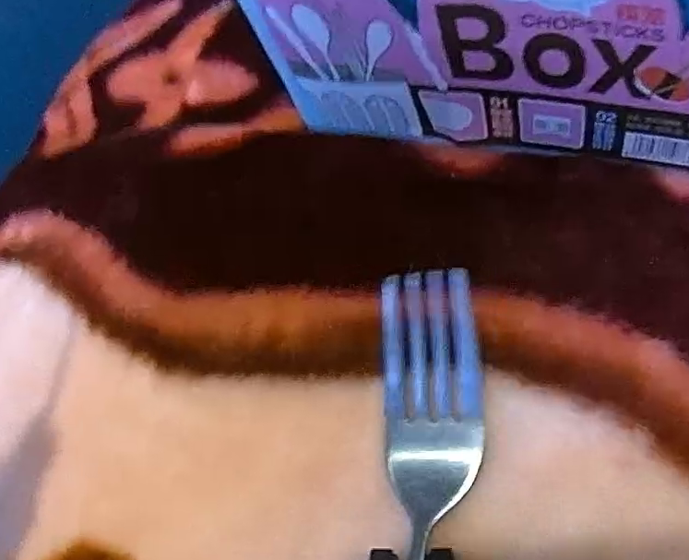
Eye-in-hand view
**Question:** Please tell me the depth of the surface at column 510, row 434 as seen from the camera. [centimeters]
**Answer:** 11.9 centimeters.

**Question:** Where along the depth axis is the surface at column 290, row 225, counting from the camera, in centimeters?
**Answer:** 17.4 centimeters.

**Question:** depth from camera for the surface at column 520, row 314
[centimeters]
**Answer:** 13.3 centimeters.

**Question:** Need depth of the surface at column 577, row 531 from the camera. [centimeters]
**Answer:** 10.3 centimeters.

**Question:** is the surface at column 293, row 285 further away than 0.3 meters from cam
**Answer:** No.

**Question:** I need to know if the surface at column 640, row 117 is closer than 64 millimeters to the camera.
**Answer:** No.

